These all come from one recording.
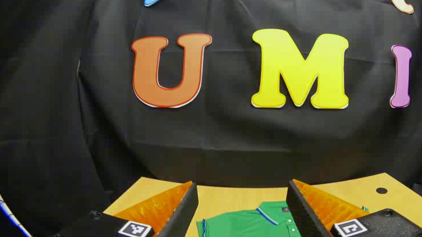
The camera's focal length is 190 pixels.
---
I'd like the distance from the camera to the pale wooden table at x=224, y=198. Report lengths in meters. about 0.555 metres
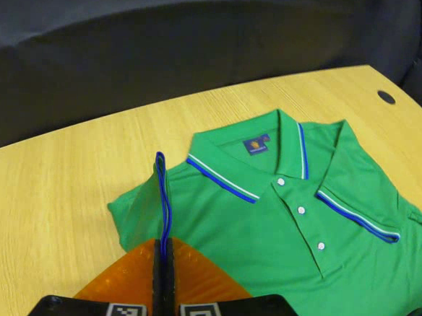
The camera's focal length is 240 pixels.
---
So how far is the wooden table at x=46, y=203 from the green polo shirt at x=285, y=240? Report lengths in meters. about 0.277 metres
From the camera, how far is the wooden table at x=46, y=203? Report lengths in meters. about 0.225 metres
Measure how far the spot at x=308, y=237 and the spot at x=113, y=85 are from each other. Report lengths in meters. about 0.335 metres
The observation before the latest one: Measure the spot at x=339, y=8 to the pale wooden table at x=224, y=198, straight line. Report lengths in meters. about 0.923 metres
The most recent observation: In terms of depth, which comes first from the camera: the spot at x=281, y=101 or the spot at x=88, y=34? the spot at x=88, y=34
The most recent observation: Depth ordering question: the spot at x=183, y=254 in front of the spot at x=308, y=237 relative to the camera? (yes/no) yes
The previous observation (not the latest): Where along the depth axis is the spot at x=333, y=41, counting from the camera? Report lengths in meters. about 0.487 metres
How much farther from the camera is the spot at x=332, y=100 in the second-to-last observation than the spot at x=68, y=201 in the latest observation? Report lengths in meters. 0.281 metres
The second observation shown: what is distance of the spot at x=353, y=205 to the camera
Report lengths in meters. about 0.233 metres
